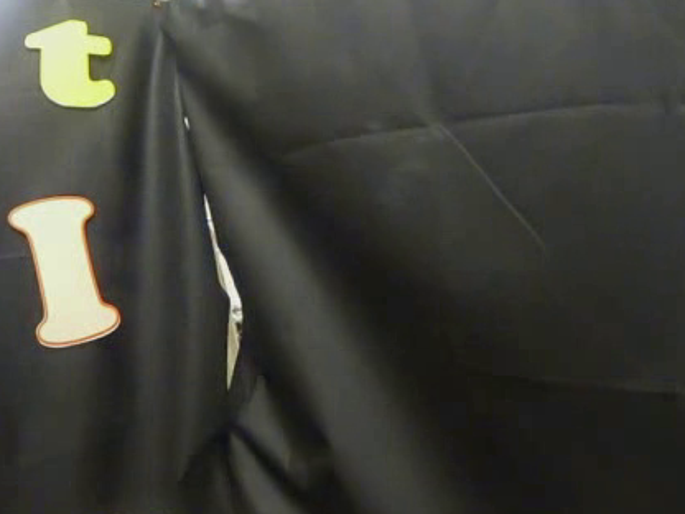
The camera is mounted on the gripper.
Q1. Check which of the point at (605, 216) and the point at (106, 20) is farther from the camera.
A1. The point at (106, 20)

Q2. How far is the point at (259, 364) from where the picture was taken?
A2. 1.001 m

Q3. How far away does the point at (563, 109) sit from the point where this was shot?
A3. 0.575 m

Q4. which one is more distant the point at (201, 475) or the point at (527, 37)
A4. The point at (201, 475)

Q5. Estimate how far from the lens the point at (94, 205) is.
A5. 0.912 m

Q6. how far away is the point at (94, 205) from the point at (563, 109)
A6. 0.817 m

